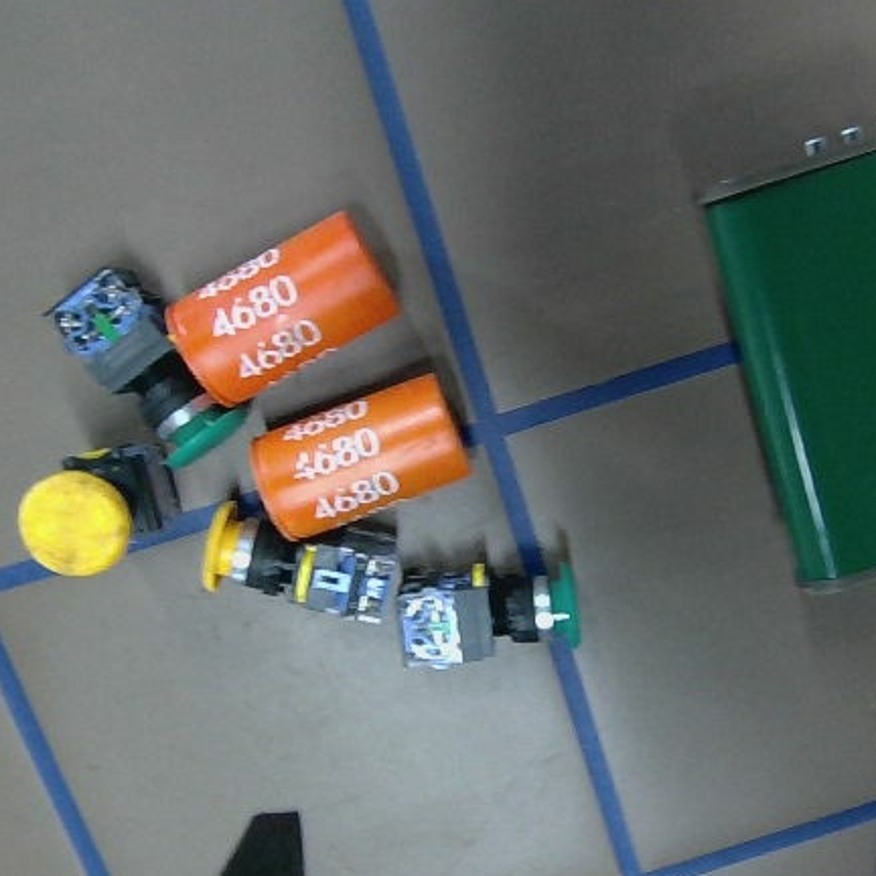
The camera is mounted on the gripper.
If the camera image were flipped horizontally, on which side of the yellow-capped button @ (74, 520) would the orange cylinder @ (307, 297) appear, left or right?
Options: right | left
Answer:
left
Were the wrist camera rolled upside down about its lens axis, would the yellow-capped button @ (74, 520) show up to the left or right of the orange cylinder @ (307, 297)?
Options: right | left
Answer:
right
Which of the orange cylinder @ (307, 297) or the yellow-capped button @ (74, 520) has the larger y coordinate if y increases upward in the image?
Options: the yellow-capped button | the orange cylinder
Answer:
the orange cylinder
